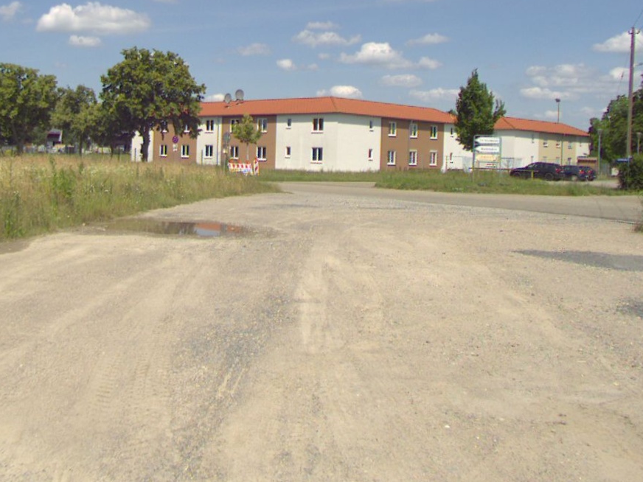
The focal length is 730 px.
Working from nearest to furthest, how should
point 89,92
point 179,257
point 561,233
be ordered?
point 179,257 → point 561,233 → point 89,92

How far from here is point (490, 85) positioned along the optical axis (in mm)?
44026

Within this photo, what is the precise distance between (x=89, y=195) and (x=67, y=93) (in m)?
52.1

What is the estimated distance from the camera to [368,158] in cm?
7343

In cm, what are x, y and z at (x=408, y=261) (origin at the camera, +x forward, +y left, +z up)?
(1070, -115, -25)

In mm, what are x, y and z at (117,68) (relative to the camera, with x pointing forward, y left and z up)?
(54786, 15729, 12843)

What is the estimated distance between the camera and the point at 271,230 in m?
15.2

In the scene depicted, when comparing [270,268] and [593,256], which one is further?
[593,256]

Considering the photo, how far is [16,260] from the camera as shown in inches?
363

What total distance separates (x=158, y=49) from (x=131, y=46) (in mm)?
2199

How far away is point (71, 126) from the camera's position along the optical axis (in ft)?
206

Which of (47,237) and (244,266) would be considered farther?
(47,237)

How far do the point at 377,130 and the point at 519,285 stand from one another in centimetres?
6637

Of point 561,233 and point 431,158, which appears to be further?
point 431,158

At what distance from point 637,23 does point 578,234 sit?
35.8 m

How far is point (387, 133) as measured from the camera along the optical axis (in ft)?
248

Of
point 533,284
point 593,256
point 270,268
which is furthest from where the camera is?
point 593,256

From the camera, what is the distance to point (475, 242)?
13479mm

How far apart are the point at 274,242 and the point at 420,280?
3.93 m

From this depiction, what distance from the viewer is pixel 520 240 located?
13591 millimetres

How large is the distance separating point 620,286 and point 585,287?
1.70 feet

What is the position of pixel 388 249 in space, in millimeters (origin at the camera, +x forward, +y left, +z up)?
(12040, -1012, -114)

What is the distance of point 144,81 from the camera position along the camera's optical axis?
5432cm
